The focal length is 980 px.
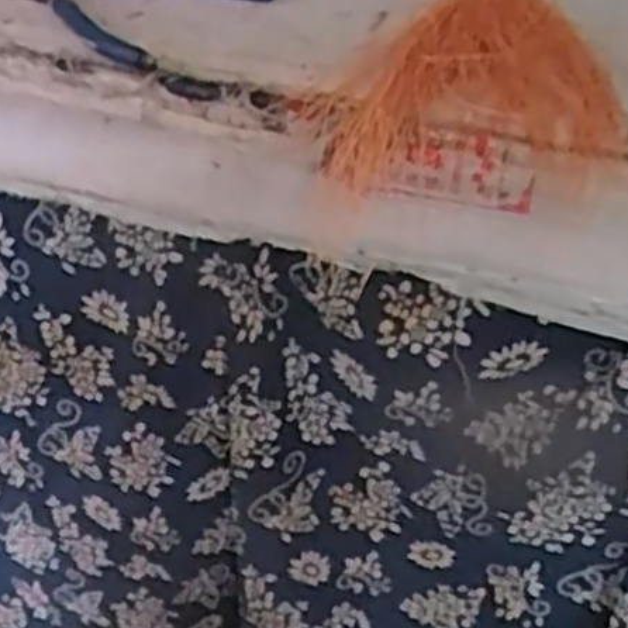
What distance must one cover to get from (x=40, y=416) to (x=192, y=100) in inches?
11.07

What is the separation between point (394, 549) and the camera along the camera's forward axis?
646 mm

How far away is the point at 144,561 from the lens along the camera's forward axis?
0.72 m

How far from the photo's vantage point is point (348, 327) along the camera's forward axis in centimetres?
53.1

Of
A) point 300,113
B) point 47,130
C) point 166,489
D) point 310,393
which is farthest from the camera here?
point 166,489

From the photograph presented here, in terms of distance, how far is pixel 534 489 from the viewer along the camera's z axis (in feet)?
1.80

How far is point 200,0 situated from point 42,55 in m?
0.10

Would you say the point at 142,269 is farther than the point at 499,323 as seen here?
Yes

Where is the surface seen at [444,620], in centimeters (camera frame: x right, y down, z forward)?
(8.8, 20.7, 66.4)

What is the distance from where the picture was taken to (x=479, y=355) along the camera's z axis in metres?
0.52

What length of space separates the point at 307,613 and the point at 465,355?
26.2 cm

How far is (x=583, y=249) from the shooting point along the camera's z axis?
463 mm

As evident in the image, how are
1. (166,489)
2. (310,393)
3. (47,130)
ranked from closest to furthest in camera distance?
(47,130) < (310,393) < (166,489)

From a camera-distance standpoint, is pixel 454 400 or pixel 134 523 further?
pixel 134 523

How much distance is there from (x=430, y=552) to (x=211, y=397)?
0.17m

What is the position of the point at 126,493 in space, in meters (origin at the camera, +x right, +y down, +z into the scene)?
(-0.129, 0.124, 0.674)

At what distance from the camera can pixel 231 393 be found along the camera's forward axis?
0.59 metres

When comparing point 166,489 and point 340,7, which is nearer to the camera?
point 340,7

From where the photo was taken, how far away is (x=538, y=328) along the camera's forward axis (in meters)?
0.50

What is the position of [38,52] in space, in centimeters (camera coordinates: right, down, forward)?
(-14.2, -13.5, 50.5)

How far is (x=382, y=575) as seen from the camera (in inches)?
26.26

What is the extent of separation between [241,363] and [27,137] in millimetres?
176

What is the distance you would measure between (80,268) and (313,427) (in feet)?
0.56
